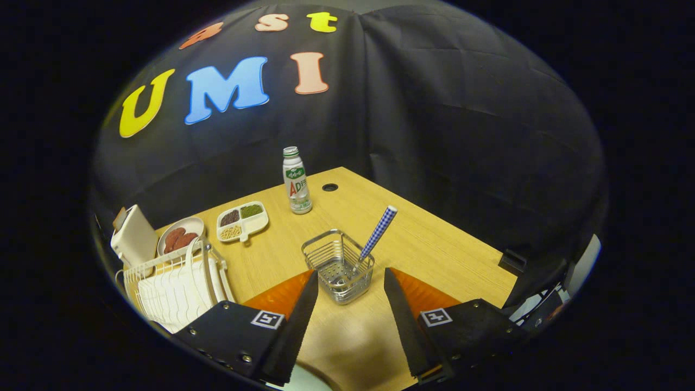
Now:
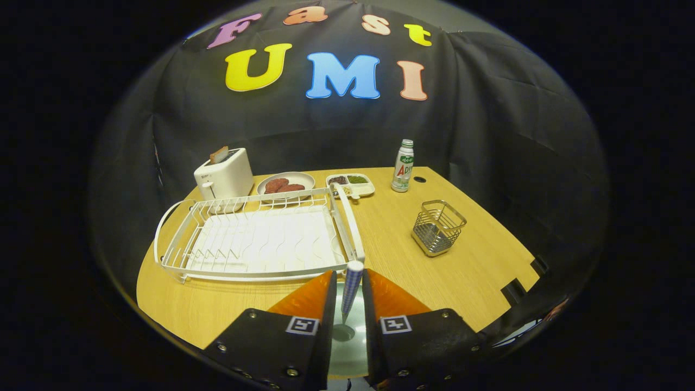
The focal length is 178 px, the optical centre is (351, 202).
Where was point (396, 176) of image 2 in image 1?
[290, 196]
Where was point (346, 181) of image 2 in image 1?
[238, 216]
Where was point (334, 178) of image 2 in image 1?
[227, 215]
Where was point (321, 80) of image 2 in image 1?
[200, 99]
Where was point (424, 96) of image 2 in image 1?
[325, 87]
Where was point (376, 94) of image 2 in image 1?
[264, 99]
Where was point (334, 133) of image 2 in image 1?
[224, 156]
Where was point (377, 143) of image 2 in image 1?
[275, 154]
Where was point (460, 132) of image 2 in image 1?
[375, 118]
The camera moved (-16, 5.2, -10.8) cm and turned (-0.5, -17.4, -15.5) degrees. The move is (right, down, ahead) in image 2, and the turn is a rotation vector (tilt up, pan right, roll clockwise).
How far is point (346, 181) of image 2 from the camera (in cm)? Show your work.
In image 1: (238, 216)
Lens distortion: too large to triangulate
Depth ≈ 60.3 cm
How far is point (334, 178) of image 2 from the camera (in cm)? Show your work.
In image 1: (227, 215)
Lens distortion: too large to triangulate
Depth ≈ 62.4 cm
